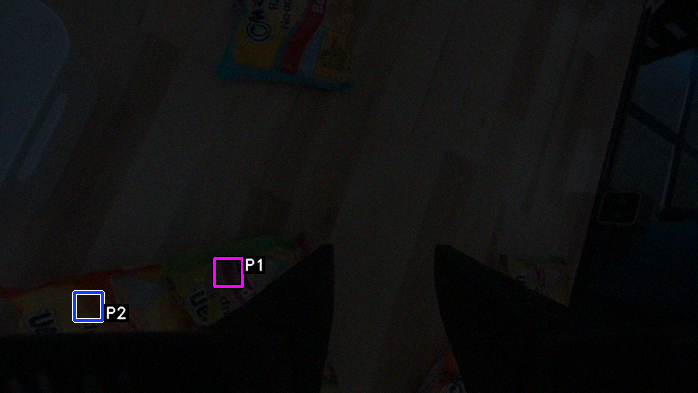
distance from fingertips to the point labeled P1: 0.190 m
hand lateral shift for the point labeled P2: left: 0.189 m
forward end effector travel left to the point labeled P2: 0.101 m
